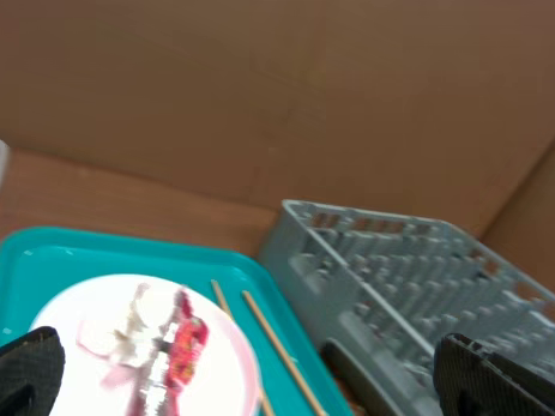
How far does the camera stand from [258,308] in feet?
1.460

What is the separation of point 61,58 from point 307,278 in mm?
425

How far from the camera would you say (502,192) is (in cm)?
96.8

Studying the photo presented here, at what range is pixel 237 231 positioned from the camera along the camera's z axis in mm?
603

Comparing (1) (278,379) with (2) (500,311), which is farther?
(2) (500,311)

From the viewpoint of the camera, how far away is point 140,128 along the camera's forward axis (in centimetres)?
57.3

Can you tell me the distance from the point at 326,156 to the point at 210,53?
281 millimetres

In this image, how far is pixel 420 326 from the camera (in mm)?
542

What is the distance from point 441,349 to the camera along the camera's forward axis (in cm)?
9.6

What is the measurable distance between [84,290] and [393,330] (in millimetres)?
293

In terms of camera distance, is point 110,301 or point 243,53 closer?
point 110,301

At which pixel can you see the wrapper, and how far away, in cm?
[175,355], 29.6 cm

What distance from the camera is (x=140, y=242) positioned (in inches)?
17.11

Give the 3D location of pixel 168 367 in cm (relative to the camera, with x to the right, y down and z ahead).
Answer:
(-8.1, 11.8, 28.2)

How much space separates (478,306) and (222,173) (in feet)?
1.672

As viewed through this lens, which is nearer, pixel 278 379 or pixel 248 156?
pixel 278 379

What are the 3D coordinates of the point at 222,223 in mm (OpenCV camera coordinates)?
(-87, 24, 604)

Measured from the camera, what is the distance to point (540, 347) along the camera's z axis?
64.6cm
